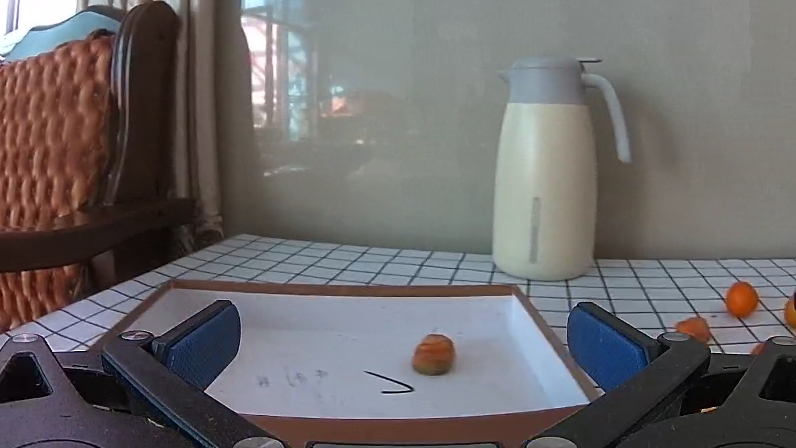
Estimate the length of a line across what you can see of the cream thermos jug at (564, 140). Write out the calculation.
True size ≈ 27.6 cm
Edge pixels: (553, 280), (572, 57)
Size in the image = √((572 - 553)² + (280 - 57)²) = 224 px
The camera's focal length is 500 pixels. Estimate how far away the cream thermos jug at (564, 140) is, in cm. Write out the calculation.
Depth = focal length × true size / size in the image = 500 × 27.6 / 224 = 61.6 cm
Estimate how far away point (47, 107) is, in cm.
73.2
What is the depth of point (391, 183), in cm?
79.2
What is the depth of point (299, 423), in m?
0.240
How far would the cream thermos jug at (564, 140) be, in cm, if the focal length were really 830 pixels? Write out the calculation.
Depth = focal length × true size / size in the image = 830 × 27.6 / 224 = 102.3 cm
